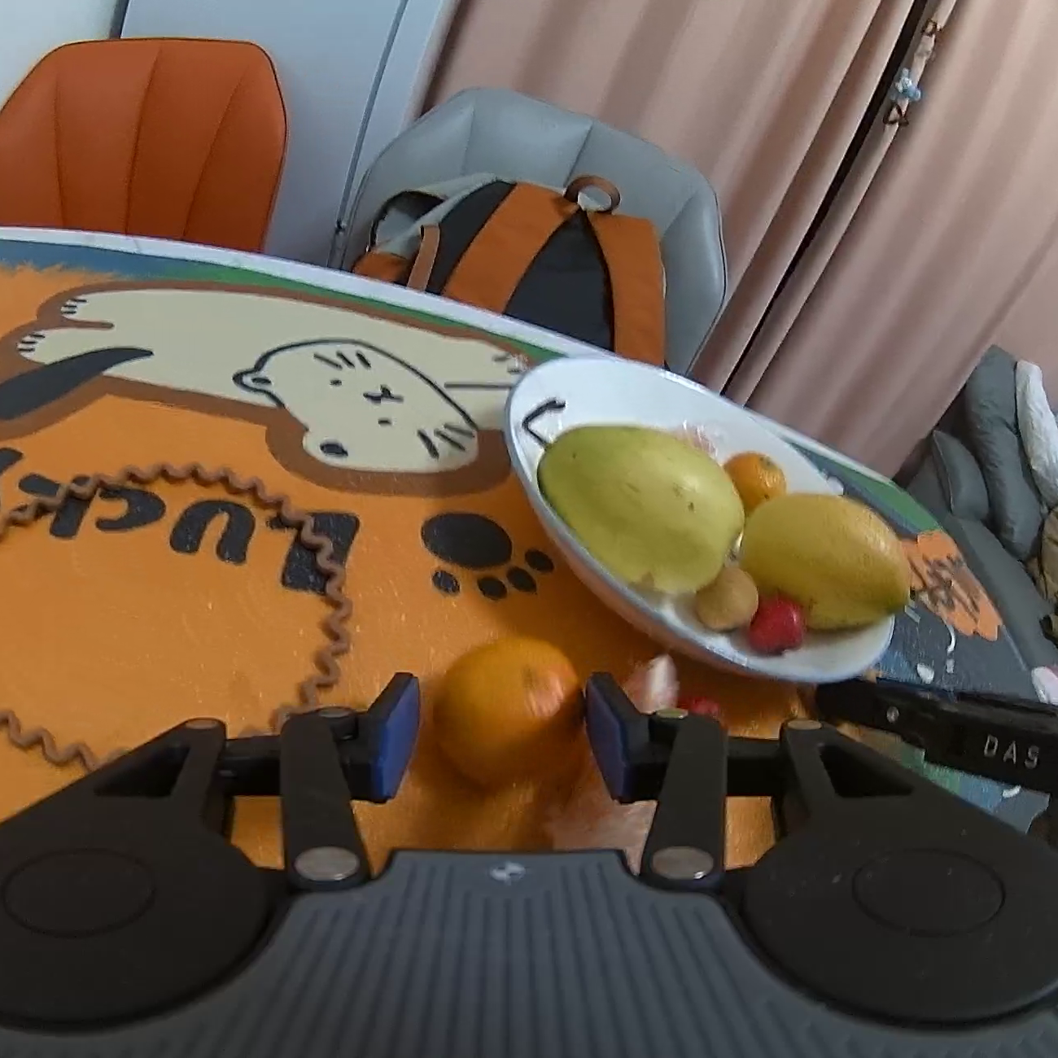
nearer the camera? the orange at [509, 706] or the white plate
orange

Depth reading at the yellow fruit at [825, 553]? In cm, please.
22.6

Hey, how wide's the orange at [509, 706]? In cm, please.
3.9

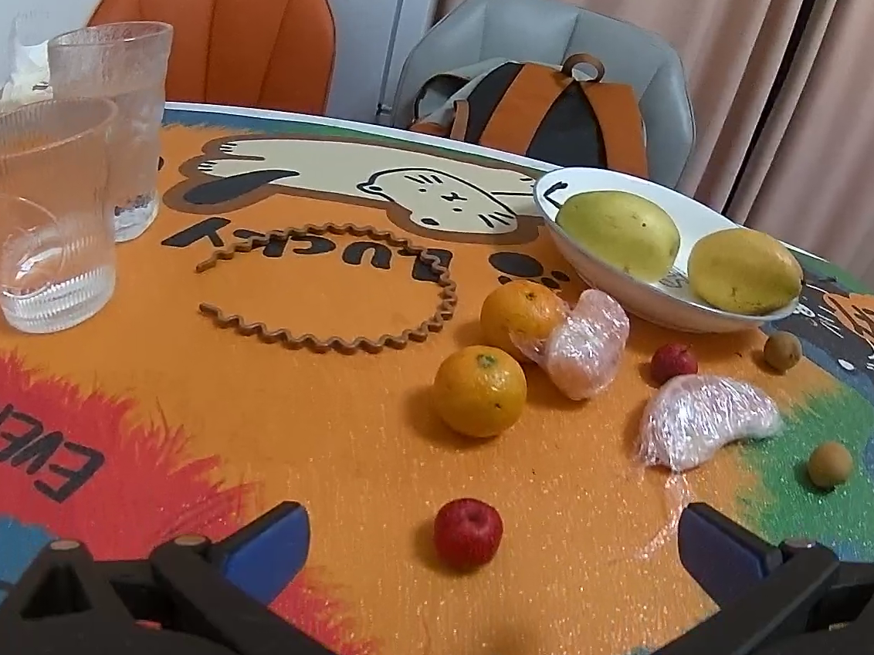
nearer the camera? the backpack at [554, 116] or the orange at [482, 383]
orange

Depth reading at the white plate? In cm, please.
31.9

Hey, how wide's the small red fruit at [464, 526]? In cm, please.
2.4

